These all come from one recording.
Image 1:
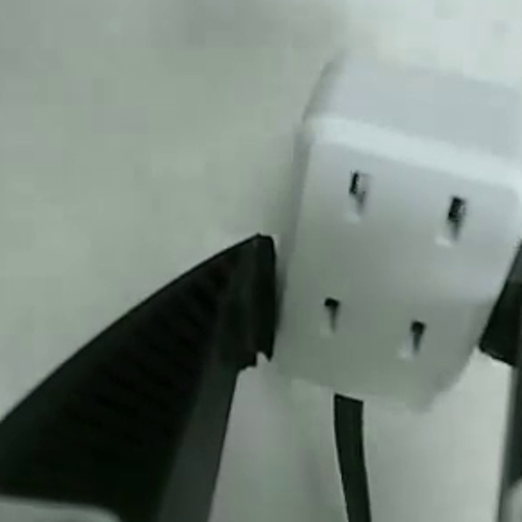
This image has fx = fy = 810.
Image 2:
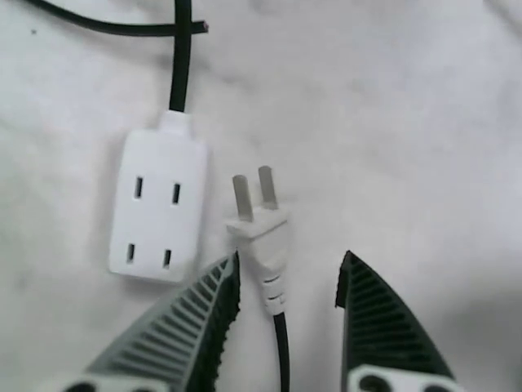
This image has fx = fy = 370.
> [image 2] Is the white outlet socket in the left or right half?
left
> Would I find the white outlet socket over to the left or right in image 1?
right
